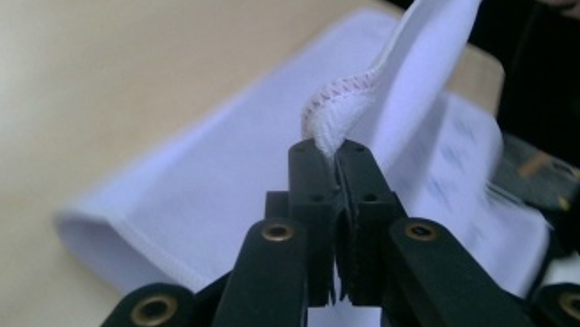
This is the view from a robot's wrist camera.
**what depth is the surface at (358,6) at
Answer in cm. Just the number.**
53.1

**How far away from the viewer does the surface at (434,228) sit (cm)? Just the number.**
7.2

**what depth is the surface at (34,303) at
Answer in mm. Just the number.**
185

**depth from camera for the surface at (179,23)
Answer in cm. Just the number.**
37.6

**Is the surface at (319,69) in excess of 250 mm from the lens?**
Yes

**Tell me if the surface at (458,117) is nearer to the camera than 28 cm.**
No

